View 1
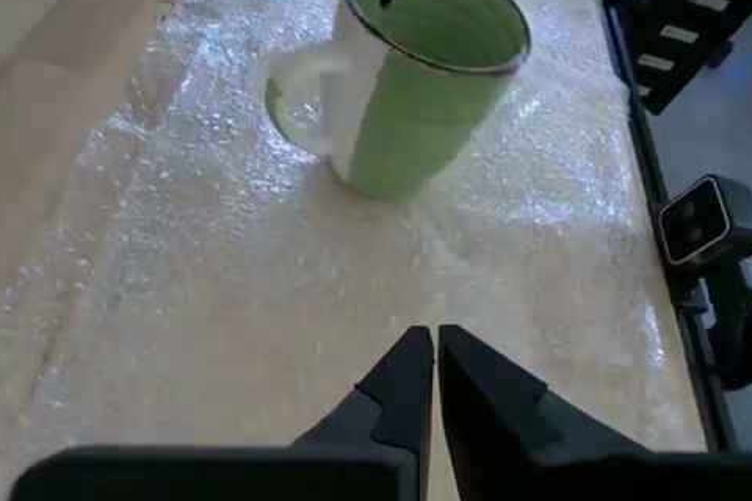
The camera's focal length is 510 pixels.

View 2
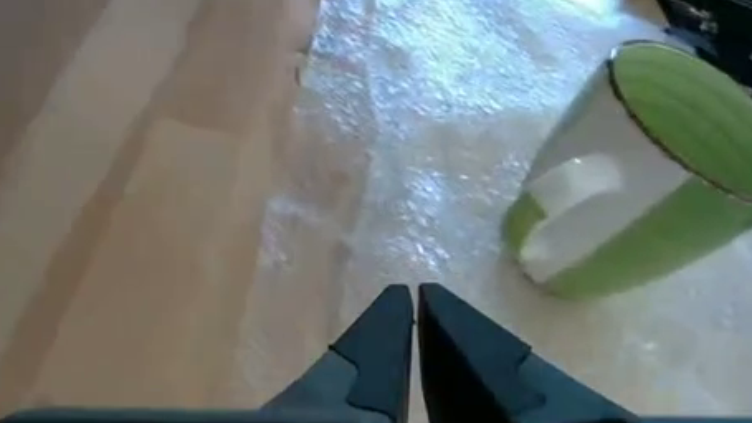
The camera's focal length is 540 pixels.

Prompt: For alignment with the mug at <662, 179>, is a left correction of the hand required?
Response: No

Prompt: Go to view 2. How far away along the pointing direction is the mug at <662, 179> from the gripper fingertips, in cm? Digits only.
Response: 8.4

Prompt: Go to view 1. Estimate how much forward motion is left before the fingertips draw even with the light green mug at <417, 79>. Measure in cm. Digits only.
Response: 11.7

